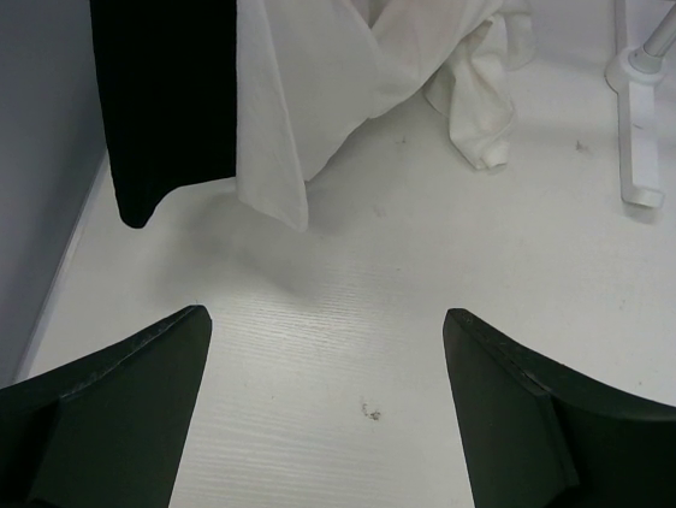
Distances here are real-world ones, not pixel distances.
Q: distance between the spot at (122, 272) and the spot at (384, 21)?
33.1 centimeters
Give an estimate of the distance between the spot at (285, 261) and the spot at (561, 283).
25.6 centimeters
What's the distance from my viewpoint to the spot at (384, 21)?
43.3 centimeters
At what distance from the camera does the spot at (261, 12) appear?
22.6 centimeters
How far is the spot at (427, 334) from where the picture was taken?
41.0 centimeters
Give me the range from the camera to the spot at (561, 283).
43.4 centimeters
Depth of the spot at (208, 169) from the viewer?
36.2 centimeters
